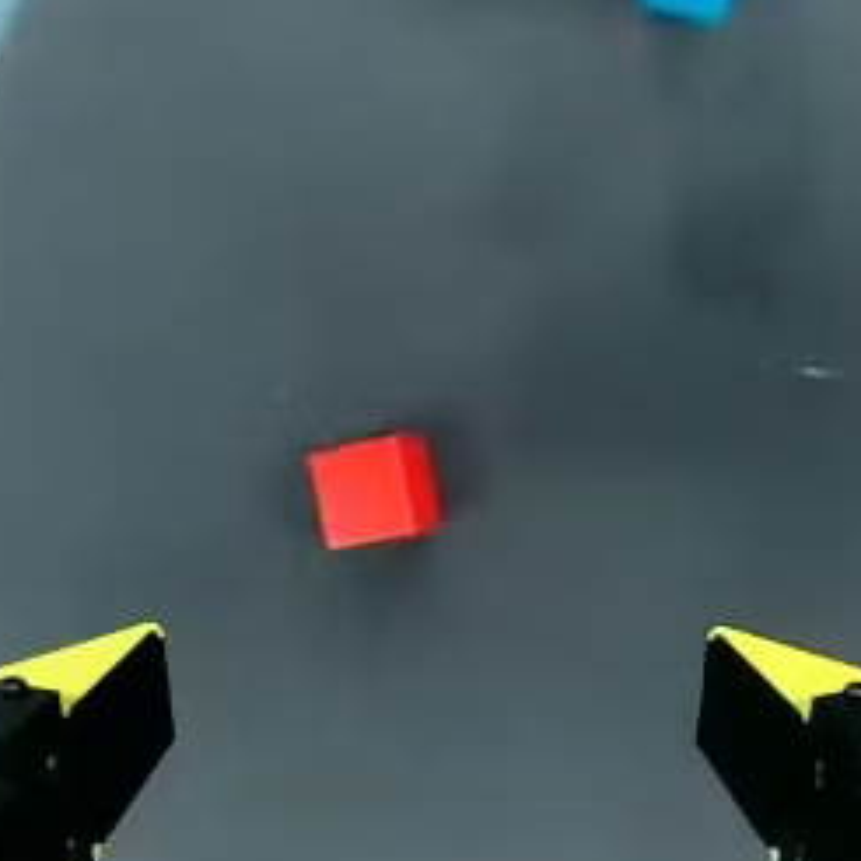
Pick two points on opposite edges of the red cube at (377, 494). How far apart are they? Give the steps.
True size ≈ 3.2 cm
Edge pixels: (367, 440), (387, 543)
Apparent size = √((387 − 367)² + (543 − 440)²) = 105 px
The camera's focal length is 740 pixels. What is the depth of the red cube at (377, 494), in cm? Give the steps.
Distance = focal length × true size / apparent size = 740 × 3.2 / 105 = 22.6 cm
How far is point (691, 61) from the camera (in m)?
0.236
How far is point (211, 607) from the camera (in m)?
0.264
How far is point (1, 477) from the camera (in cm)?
30.7
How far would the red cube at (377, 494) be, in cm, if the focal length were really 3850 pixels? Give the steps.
Distance = focal length × true size / apparent size = 3850 × 3.2 / 105 = 117.3 cm
